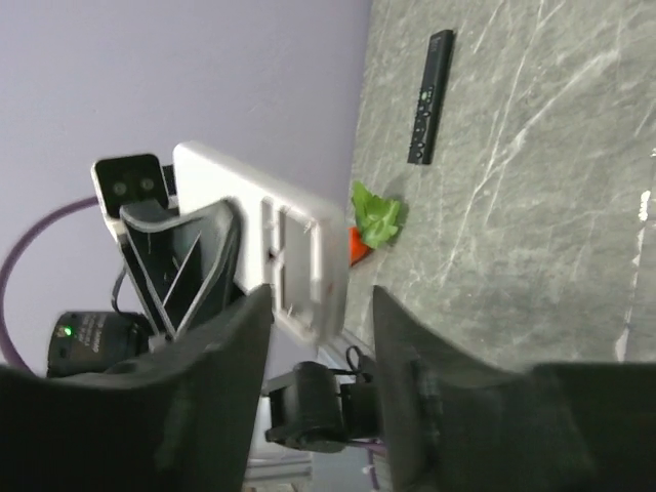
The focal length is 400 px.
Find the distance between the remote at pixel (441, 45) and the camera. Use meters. 0.458 m
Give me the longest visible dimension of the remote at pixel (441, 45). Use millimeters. 153 mm
